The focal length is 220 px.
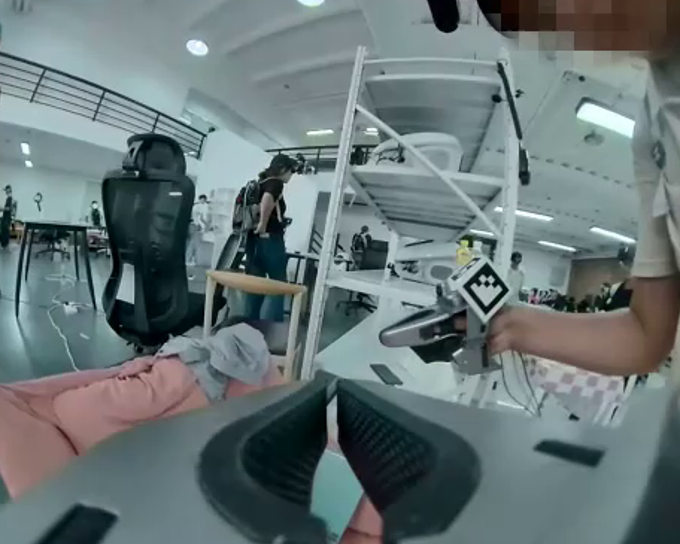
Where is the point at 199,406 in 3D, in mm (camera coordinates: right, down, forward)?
(-310, 304, 408)

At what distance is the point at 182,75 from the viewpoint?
3851 millimetres

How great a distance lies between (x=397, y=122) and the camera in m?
1.09

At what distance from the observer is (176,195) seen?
68.5cm

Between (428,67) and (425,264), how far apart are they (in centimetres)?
95.5

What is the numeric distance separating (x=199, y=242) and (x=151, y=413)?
199.56 inches

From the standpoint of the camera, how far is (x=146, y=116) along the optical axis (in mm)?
3620

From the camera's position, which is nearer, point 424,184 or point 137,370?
point 137,370

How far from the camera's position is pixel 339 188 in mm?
790

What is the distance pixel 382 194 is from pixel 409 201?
0.16 metres

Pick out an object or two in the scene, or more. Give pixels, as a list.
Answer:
- seat [88, 406]

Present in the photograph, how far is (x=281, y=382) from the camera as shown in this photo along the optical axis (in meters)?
0.58

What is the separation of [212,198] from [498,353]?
5772 mm

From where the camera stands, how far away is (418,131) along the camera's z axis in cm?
113.1

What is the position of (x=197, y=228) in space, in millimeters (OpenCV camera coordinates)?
(-3173, -959, 4423)

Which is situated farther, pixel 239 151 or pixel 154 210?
pixel 239 151

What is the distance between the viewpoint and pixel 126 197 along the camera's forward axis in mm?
664

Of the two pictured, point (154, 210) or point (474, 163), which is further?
point (474, 163)
